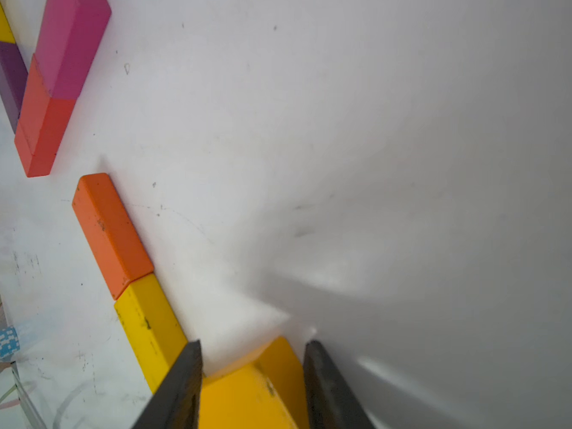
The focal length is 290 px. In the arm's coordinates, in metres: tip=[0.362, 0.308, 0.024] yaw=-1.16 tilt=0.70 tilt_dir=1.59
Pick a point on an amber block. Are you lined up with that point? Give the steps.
Amber block: pixel (250, 409)
Going straight down, the gripper lands at: (253, 361)
Offset right in the image ≈ 0.000 m
Offset up in the image ≈ -0.017 m
Image right, in the arm's axes = (cos(yaw), sin(yaw)) = (cos(-1.16), sin(-1.16)) = (0.399, -0.917)
Image up, in the arm's axes = (-sin(yaw), cos(yaw)) = (0.917, 0.399)
Move = offset right × image right + offset up × image up = 0.000 × (0.399, -0.917) + (-0.017) × (0.917, 0.399) = (-0.016, -0.007) m
Target = tip + move = (0.362, 0.308) + (-0.016, -0.007) = (0.346, 0.301) m
Distance to move = √((-0.016)² + (-0.007)²) = 0.017 m
Lined up (within 0.02 m)? 0.017 < 0.02, so yes
